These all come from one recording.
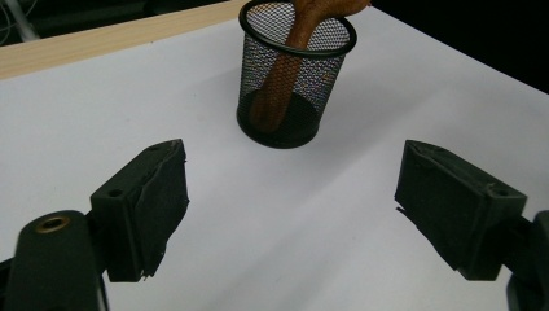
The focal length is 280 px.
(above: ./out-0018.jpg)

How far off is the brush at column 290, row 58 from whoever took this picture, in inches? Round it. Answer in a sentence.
Its depth is about 8 inches.
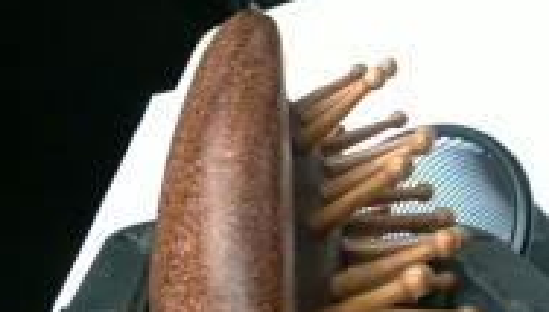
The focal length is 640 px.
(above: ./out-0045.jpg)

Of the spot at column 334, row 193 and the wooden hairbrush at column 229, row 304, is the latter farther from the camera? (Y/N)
N
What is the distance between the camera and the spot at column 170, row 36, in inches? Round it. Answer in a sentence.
It's roughly 66 inches from the lens.
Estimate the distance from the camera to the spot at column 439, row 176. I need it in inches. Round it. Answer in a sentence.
I'd say 10 inches.
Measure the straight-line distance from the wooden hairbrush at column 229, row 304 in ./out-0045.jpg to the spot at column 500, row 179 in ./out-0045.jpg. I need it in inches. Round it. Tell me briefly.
Roughly 7 inches.
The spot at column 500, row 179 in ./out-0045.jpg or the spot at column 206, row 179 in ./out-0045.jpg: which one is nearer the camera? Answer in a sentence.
The spot at column 206, row 179 in ./out-0045.jpg is the nearer one.
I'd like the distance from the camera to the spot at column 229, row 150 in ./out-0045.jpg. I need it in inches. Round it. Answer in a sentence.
I'd say 3 inches.
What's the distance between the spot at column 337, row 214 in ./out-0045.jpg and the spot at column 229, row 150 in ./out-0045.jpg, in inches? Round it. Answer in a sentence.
I get 1 inch.
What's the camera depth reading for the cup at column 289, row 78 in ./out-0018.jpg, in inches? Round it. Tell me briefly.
Looks like 8 inches.
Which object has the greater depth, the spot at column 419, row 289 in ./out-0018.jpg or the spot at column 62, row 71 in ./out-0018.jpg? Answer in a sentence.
My answer is the spot at column 62, row 71 in ./out-0018.jpg.
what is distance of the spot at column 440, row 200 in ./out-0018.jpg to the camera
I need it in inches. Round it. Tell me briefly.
Looks like 3 inches.
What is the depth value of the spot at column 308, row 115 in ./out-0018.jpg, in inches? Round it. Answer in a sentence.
The camera is 9 inches from the spot at column 308, row 115 in ./out-0018.jpg.
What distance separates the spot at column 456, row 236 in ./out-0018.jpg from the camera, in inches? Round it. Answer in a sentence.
It's 3 inches away.
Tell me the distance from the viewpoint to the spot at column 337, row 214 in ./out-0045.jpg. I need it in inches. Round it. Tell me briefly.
Maybe 4 inches.
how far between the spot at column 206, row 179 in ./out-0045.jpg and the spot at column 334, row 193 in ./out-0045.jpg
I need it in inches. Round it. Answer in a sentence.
The distance is about 1 inch.
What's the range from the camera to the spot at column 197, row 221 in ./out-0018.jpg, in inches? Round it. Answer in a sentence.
I'd say 8 inches.
